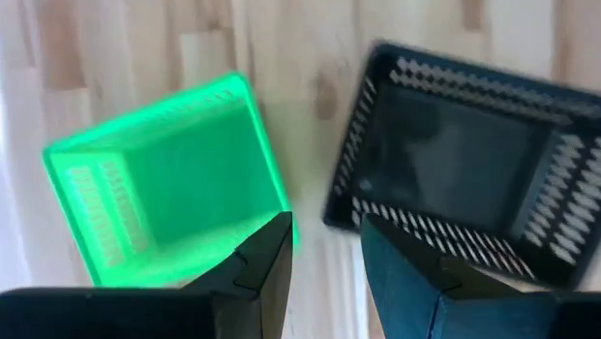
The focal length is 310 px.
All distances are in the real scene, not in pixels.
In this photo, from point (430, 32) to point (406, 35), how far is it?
0.016m

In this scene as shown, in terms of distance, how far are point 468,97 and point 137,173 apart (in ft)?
0.849

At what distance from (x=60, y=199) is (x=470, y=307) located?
249mm

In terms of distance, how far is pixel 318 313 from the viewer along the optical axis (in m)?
0.259

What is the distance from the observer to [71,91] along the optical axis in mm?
262

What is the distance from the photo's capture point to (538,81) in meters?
0.164

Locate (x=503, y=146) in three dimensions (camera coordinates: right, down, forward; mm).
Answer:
(144, -16, 220)

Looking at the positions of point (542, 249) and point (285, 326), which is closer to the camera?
point (542, 249)

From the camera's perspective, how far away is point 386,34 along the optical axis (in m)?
0.221

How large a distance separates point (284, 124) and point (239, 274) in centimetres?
18.6

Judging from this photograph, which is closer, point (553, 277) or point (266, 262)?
point (266, 262)

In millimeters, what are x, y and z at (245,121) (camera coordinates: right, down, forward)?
(-43, -37, 244)

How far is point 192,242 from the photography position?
0.261 meters

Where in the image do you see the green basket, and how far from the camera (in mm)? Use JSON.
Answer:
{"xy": [166, 180], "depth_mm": 260}

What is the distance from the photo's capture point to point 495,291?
0.057 meters

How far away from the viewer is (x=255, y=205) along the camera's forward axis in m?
0.253

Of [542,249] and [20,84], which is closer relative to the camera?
[542,249]

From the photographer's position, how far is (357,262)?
0.248 m
